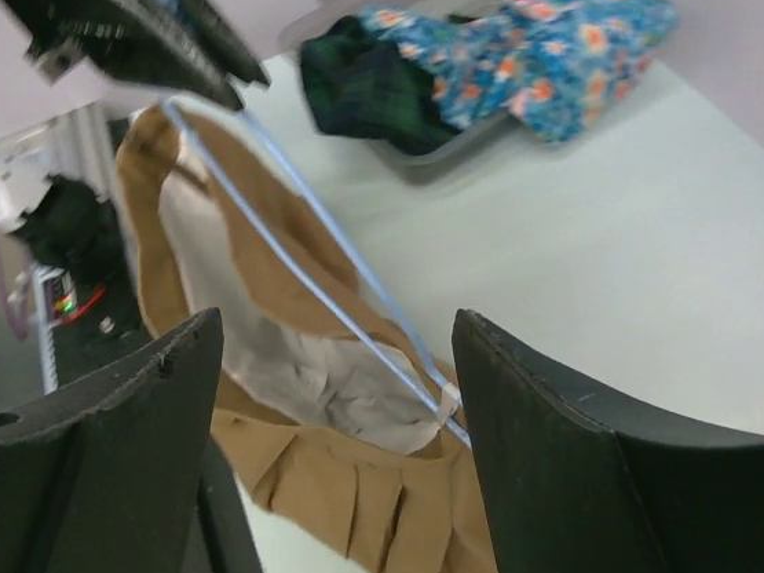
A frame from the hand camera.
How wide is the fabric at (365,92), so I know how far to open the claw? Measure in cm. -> 13 centimeters
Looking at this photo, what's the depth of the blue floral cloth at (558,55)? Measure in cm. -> 57 centimeters
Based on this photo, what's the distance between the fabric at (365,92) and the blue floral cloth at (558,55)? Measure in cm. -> 21 centimeters
